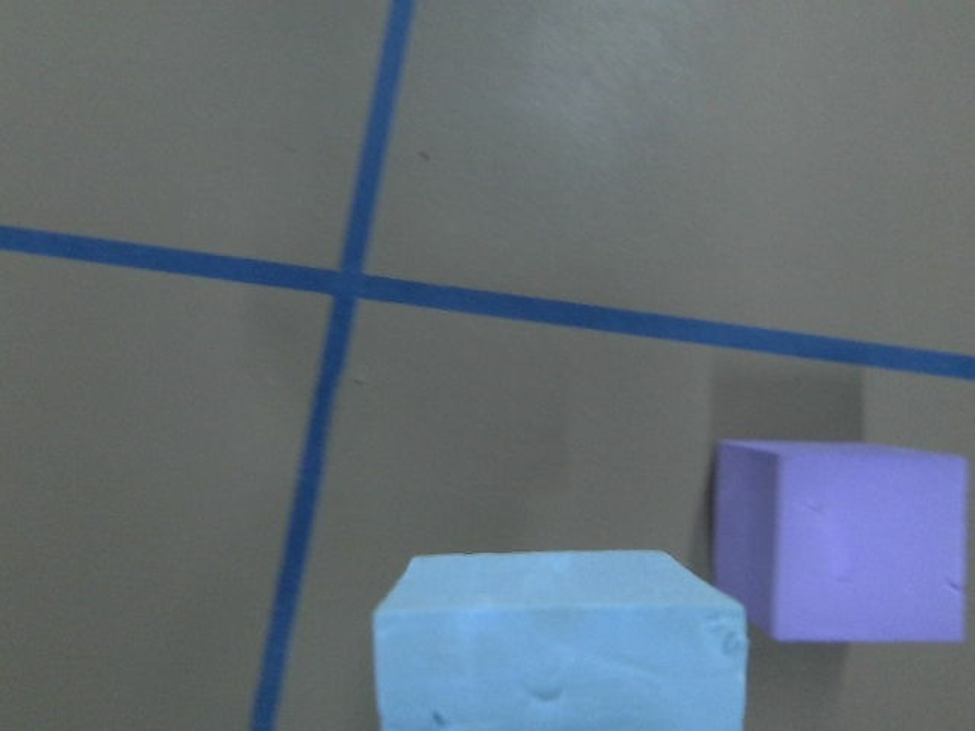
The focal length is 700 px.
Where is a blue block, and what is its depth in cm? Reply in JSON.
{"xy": [594, 640], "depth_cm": 12.9}
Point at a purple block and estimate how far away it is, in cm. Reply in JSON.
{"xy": [841, 533], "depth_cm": 22.1}
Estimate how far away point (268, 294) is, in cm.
28.0
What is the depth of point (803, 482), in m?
0.22
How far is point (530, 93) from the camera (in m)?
0.28
